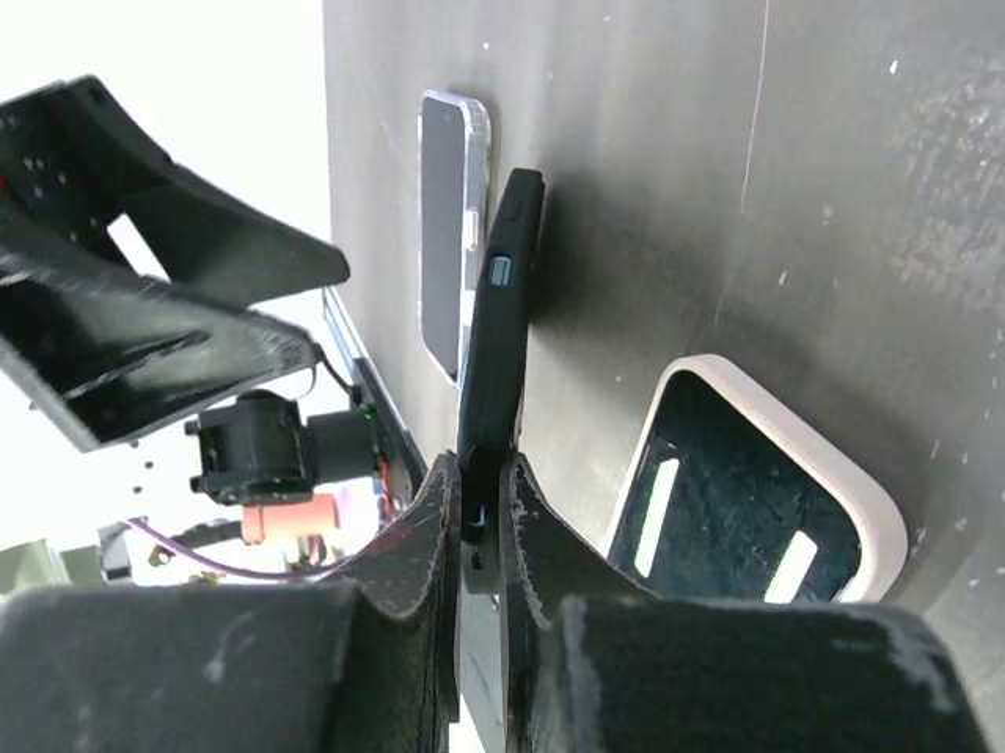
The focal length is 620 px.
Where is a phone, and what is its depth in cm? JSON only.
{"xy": [456, 132], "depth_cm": 29.1}
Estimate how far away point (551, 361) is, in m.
0.260
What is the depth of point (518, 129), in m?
0.259
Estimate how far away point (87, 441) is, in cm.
20.3
